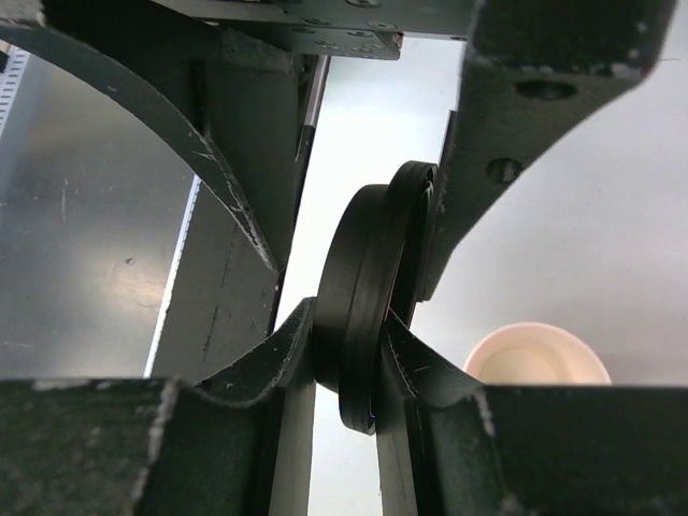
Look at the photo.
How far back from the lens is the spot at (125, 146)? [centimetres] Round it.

About 51 centimeters.

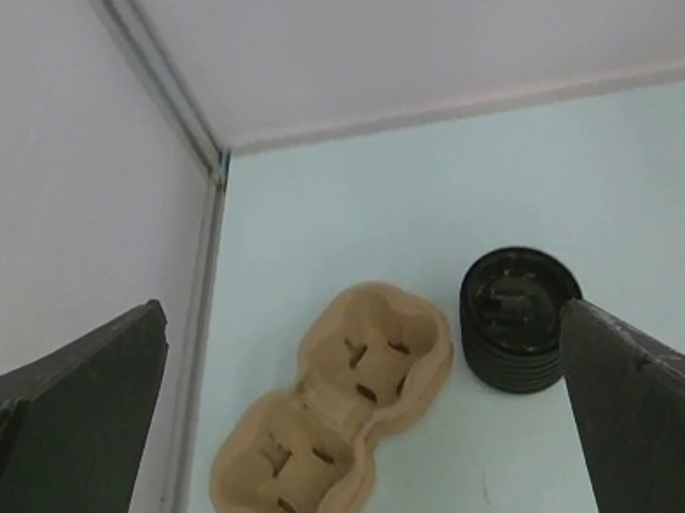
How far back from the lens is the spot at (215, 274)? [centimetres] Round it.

About 70 centimeters.

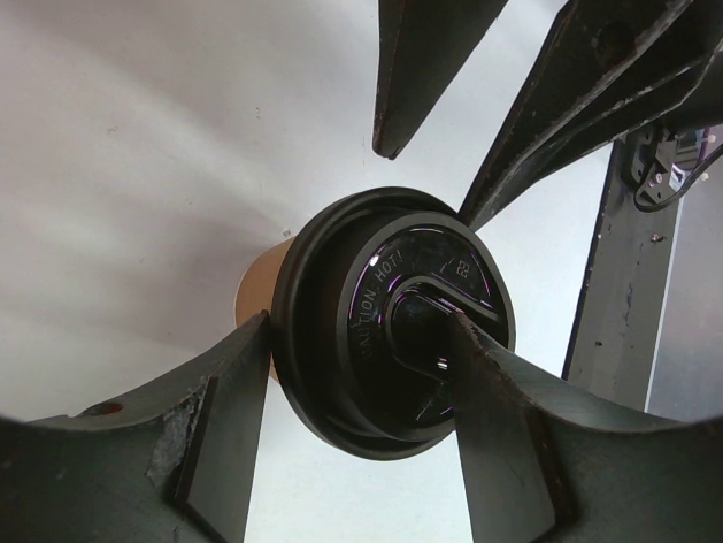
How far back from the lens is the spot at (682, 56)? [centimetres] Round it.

About 12 centimeters.

